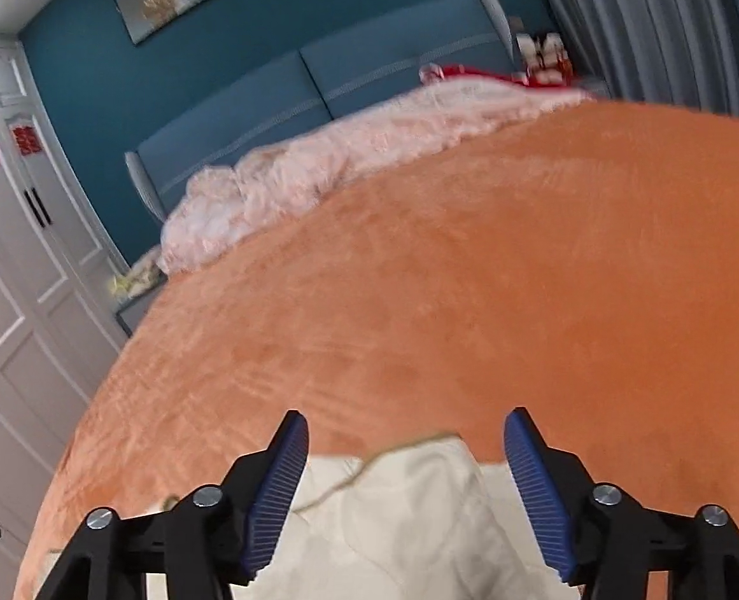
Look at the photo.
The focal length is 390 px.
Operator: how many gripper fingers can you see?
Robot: two fingers
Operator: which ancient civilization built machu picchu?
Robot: machu picchu was built by the inca.
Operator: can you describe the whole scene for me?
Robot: it's a bedroom seen at a tilt, with a big bed under a fuzzy orange cover and a frilly pale pink bundle of fabric near the blue headboard. there's a teal wall behind it, white cabinet doors on the left and grey curtains on the right. at the bottom, two black gripper fingers with blue ribbed pads sit over some cream fabric.
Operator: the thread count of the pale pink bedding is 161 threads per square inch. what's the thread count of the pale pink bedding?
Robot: it's 161 threads per square inch.
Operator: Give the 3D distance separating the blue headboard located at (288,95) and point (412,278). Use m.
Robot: 1.47
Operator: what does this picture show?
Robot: a gripper held over cream fabric at the near end of a large bed in a bedroom.
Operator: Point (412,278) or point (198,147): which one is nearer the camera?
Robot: point (412,278)
